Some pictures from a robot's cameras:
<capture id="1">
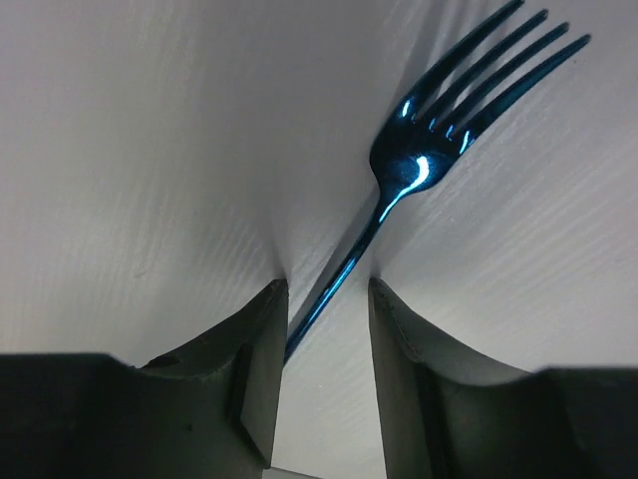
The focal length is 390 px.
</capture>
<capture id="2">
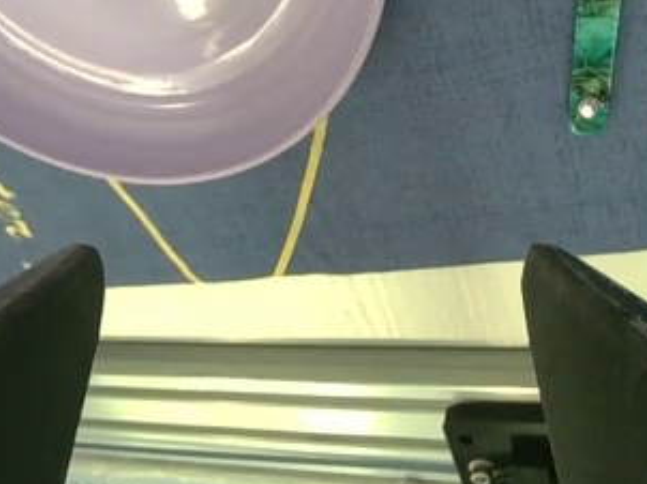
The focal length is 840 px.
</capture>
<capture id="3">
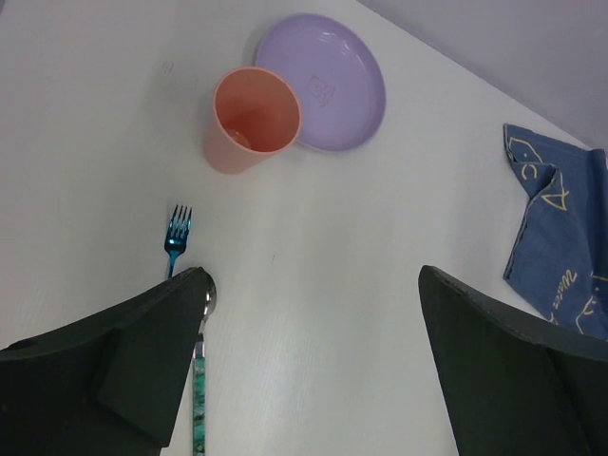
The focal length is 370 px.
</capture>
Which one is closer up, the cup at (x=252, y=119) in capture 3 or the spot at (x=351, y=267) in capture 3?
the cup at (x=252, y=119) in capture 3
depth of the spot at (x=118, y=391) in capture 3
Roughly 84 mm from the viewpoint.
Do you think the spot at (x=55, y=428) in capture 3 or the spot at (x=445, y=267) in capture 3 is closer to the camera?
It's the spot at (x=55, y=428) in capture 3.
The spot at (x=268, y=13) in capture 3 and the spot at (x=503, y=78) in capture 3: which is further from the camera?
The spot at (x=503, y=78) in capture 3 is the more distant one.
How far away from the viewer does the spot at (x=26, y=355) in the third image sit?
Depth: 62 mm.
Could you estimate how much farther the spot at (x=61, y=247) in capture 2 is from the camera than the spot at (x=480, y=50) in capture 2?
128 mm, approximately.
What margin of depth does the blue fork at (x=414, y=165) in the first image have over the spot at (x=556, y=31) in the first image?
by 22 mm
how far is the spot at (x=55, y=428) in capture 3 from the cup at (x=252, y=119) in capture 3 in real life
404 mm or so.
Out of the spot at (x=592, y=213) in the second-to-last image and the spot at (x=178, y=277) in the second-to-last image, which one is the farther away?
The spot at (x=178, y=277) in the second-to-last image is more distant.
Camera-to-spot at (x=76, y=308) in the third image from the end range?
Approximately 169 mm.
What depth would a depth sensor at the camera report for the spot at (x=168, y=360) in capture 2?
About 430 mm.
